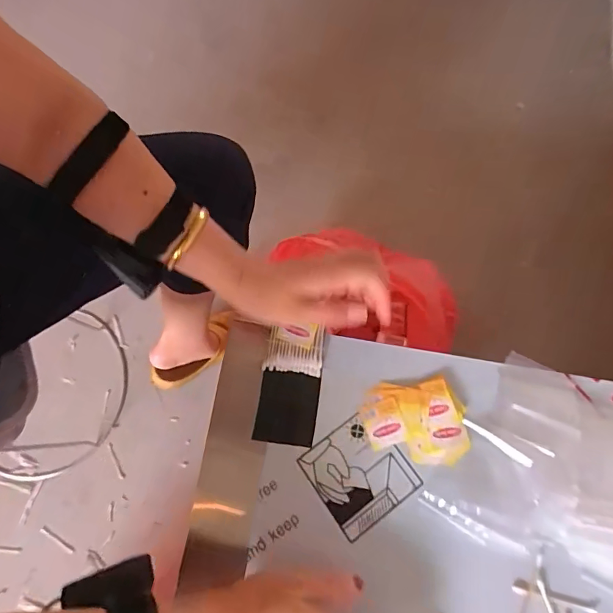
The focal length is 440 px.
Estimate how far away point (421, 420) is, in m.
0.44
